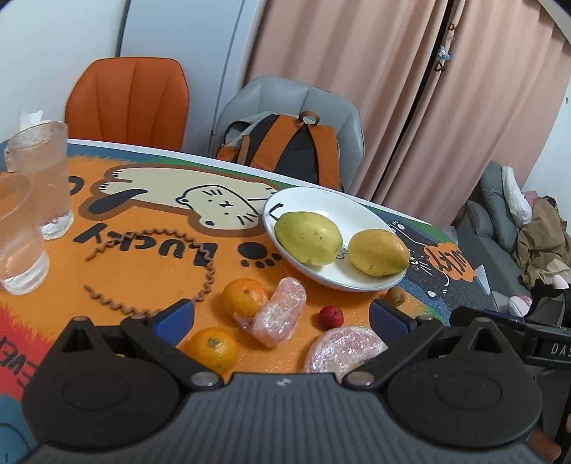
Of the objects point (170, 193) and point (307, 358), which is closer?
point (307, 358)

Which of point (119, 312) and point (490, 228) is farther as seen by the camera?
point (490, 228)

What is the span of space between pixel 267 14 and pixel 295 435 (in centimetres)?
156.7

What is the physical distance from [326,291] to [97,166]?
0.428 metres

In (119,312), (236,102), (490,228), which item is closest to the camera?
(119,312)

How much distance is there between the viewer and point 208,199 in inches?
15.15

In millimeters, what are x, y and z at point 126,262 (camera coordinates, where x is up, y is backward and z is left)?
(-27, -251, 170)

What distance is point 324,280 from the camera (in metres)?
0.269

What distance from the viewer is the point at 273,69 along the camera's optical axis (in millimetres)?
1255

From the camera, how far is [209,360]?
177 mm

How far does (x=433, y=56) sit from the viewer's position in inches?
43.74

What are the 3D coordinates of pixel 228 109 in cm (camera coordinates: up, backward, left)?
(40.2, -75.5, 16.9)

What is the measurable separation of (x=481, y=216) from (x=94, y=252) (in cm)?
221.2

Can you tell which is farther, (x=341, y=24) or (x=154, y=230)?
(x=341, y=24)

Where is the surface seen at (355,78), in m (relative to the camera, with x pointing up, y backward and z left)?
(0.890, -1.259, -0.410)

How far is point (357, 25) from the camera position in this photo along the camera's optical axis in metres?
1.058

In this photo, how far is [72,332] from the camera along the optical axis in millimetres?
67

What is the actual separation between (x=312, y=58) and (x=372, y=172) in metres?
0.803

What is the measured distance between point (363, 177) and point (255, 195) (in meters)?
1.378

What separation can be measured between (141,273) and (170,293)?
4.1cm

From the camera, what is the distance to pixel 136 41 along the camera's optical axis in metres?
0.723

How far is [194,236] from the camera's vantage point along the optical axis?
0.315 metres

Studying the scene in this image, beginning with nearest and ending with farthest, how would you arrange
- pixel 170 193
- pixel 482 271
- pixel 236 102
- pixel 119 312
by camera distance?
pixel 119 312 < pixel 170 193 < pixel 236 102 < pixel 482 271
